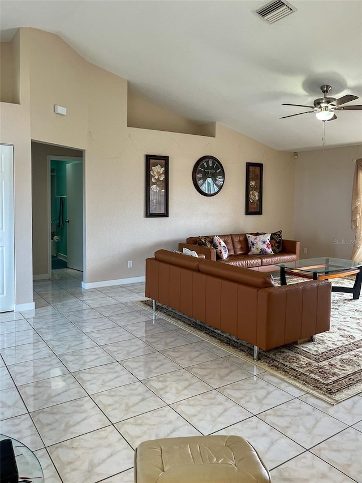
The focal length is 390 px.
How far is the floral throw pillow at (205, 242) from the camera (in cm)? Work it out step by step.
Edge pixels: (196, 242), (212, 242)
True span: about 27.7 cm
Span in the image = 212 - 196 = 16 px
Distance from the camera = focal length * true span / span in the image = 390 * 27.7 / 16 = 675.2 cm
